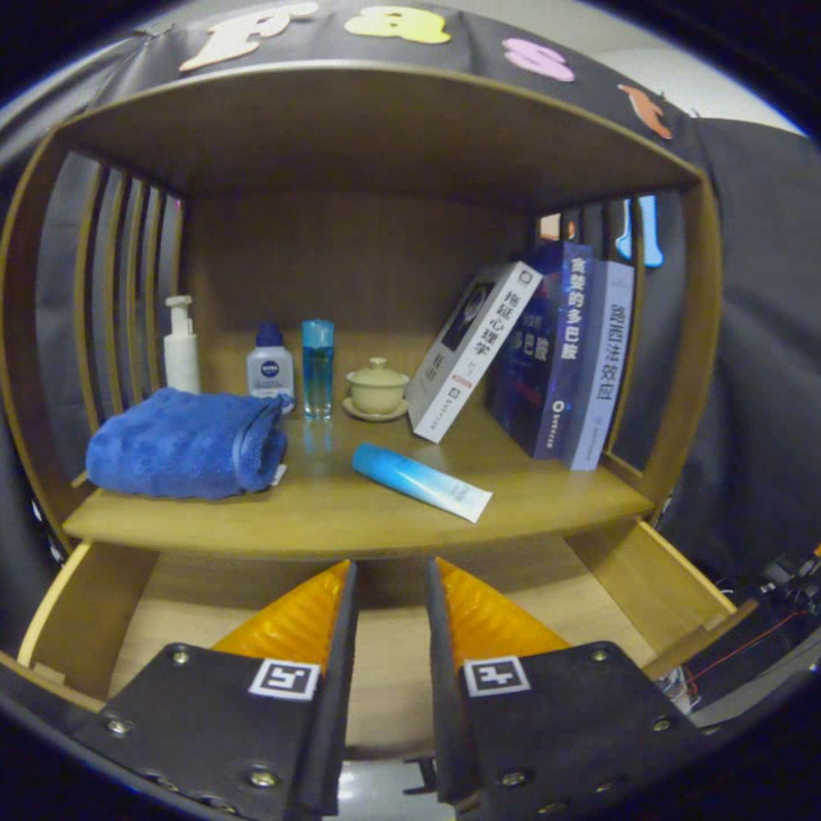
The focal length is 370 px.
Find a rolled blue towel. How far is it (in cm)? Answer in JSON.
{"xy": [185, 445], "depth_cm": 26.2}
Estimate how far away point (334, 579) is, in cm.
12.6
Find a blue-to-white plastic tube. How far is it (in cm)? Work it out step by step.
Pixel: (420, 481)
Endpoints: (353, 454), (485, 508)
Size in pixels = sqrt((485 - 353)^2 + (508 - 454)^2) = 143 px
True size: about 12.5 cm
Distance from the camera = focal length * true size / size in pixels = 370 * 12.5 / 143 = 32.3 cm
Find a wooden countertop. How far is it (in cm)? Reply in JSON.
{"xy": [365, 512], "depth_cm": 28.4}
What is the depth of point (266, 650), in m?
0.08
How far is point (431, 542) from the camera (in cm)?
25.2
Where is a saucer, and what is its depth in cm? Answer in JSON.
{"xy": [376, 417], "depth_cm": 47.0}
